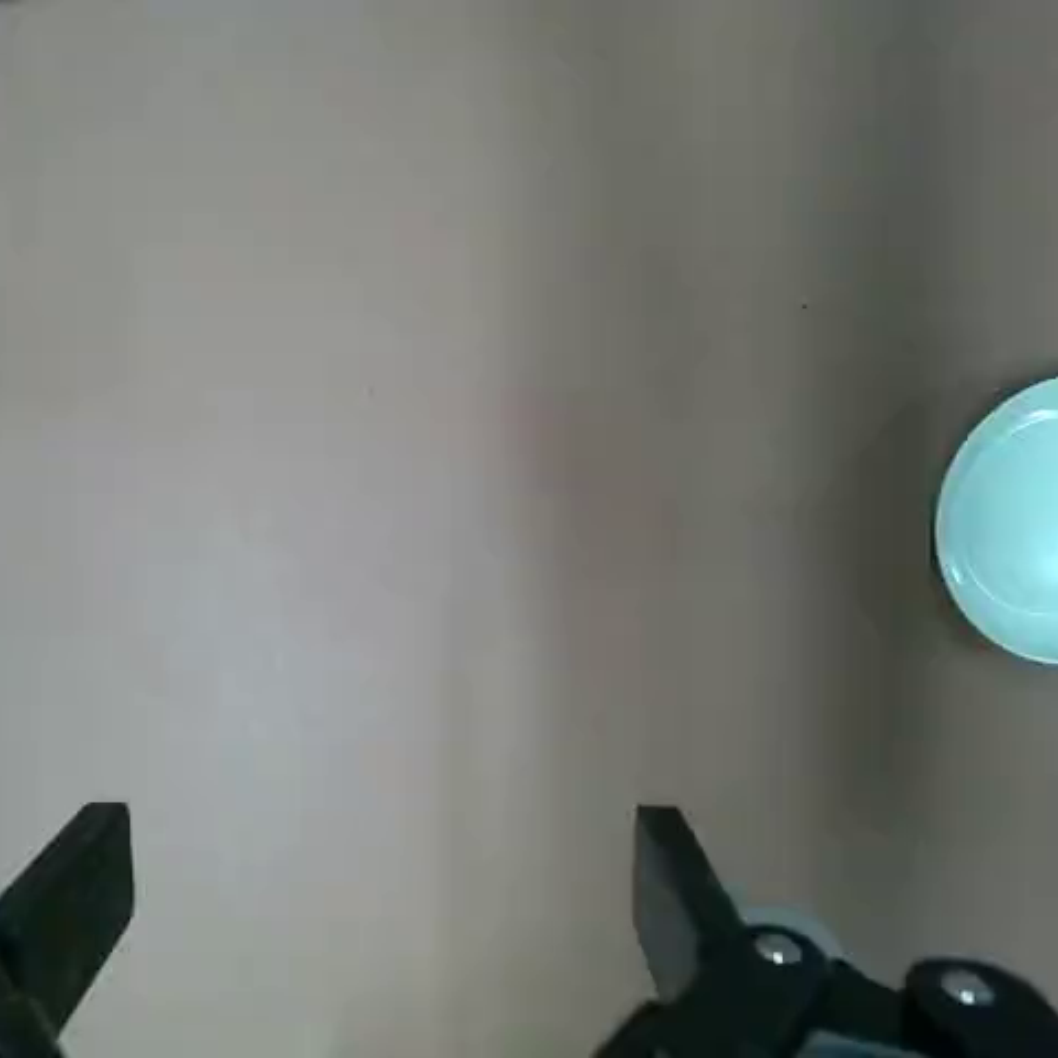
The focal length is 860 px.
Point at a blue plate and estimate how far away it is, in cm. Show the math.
Pixel: (1034, 519)
Opposite edges: (1034, 386), (1034, 660)
Span in pixels = 660 - 386 = 274 px
Real span ≈ 18.8 cm
Distance from the camera = focal length · real span / span in pixels = 860 · 18.8 / 274 = 59.0 cm
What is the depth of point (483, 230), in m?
0.571
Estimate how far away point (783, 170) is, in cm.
56.7
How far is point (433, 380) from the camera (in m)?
0.583
